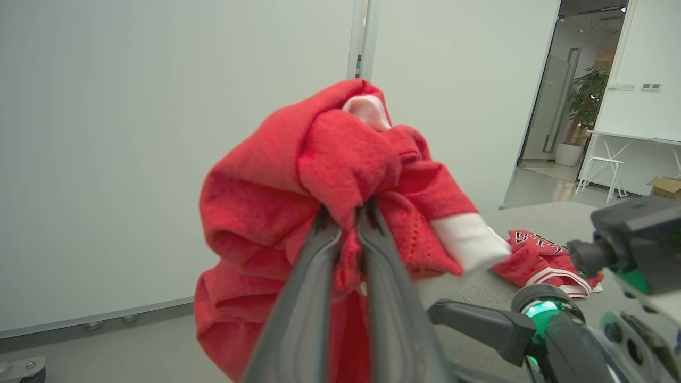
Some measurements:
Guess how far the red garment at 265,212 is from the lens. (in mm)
94 millimeters
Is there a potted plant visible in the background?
Yes, a potted plant is visible in the background.
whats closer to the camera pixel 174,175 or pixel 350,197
Pixel 350,197
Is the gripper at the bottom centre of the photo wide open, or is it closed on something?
The gripper is closed on a piece of fabric.
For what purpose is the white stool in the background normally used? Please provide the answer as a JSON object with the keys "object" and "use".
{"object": "white stool", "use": "sitting"}
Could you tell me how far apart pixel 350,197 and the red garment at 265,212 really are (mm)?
35 millimeters
